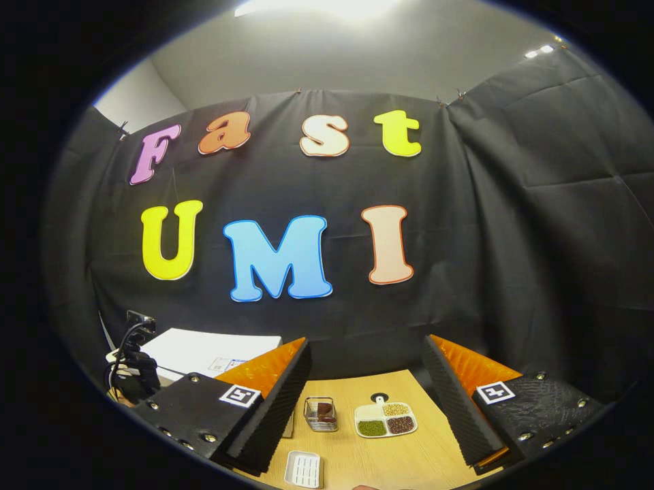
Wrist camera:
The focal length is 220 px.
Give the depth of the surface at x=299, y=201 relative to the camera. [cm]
70.1

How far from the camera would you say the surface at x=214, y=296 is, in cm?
63.1

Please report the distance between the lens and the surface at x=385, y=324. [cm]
67.5

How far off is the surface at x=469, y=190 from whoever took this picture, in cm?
67.8

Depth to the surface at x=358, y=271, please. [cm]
70.1

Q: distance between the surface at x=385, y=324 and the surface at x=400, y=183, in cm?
57.5

